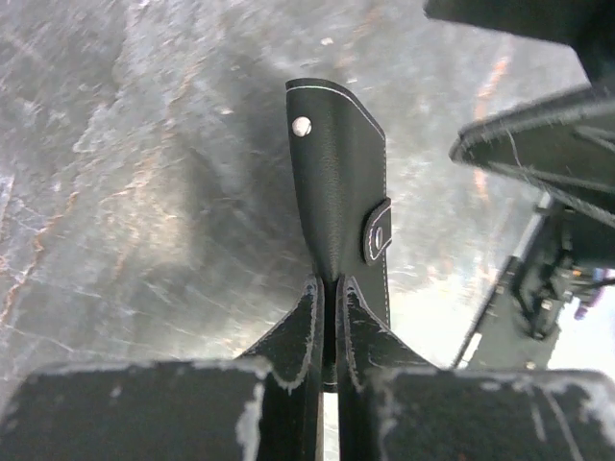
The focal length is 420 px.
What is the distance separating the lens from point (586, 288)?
1.271ft

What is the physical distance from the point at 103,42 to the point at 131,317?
10.3 cm

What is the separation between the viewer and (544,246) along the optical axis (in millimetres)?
341

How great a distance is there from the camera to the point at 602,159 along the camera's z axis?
124 mm

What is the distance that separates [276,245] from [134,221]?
0.211ft

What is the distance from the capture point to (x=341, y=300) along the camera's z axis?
0.379ft

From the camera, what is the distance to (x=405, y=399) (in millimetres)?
31

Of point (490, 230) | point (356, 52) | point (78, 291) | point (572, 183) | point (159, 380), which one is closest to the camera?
point (159, 380)

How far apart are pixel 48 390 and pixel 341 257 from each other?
11.1 centimetres

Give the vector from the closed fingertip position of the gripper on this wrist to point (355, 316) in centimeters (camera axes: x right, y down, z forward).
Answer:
(0.3, 0.2, -4.7)

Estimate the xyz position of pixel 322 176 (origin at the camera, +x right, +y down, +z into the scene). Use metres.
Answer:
(0.005, -0.018, 0.137)

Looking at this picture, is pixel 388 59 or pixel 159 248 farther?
pixel 388 59

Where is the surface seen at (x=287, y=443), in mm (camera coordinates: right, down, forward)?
(-2, 25, 49)

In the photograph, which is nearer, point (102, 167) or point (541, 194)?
point (102, 167)

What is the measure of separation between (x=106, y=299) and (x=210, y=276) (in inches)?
1.62

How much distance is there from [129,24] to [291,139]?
3.24 inches

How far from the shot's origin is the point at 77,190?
154 millimetres

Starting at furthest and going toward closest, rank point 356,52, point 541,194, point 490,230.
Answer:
point 541,194 > point 490,230 > point 356,52

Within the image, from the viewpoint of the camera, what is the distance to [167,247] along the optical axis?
0.565 ft

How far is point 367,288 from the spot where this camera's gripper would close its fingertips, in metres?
0.029

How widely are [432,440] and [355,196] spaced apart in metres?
0.125

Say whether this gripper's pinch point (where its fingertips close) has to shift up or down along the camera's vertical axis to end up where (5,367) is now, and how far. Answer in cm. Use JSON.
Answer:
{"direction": "down", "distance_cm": 2.6}

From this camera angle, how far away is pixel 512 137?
12.2 centimetres

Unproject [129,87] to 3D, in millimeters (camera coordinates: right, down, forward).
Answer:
(-68, -55, 163)

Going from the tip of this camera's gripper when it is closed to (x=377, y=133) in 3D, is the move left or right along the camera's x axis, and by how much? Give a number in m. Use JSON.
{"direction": "right", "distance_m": 0.020}

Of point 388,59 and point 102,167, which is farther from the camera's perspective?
point 388,59

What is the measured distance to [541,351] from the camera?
13.96 inches
